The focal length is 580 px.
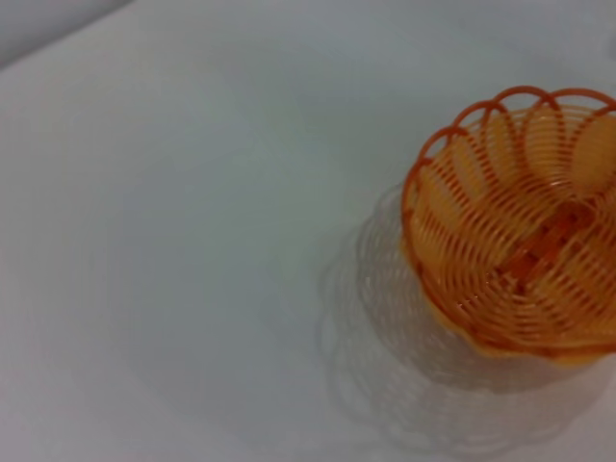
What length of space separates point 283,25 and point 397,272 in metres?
0.195

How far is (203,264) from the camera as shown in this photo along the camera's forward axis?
0.259m

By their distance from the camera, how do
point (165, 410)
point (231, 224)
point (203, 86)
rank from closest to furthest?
point (165, 410) < point (231, 224) < point (203, 86)

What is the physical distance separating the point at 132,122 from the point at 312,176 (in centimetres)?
9.9

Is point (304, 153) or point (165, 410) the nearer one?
point (165, 410)

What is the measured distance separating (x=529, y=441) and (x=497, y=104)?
0.501 feet

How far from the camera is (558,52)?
1.268 feet

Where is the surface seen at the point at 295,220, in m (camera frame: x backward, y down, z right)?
(-0.278, -0.006, -0.003)

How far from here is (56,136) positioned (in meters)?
0.300

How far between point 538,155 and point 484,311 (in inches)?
3.91

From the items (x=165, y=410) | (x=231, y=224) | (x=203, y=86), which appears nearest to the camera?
(x=165, y=410)

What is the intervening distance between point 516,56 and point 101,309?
297 mm

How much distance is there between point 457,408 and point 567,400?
4.5cm

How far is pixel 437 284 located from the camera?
244mm

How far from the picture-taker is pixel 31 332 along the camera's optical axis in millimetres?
234

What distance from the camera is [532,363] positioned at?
0.242m

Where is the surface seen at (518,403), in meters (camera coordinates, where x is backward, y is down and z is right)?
(-0.231, 0.066, 0.084)

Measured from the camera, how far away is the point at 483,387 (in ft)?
0.767

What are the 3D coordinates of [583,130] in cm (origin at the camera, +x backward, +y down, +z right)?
(-29.8, -5.2, 14.2)

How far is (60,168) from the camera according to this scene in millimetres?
287

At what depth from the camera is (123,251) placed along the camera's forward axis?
26.0 centimetres

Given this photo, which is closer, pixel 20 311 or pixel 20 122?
pixel 20 311

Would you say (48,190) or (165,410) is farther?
(48,190)
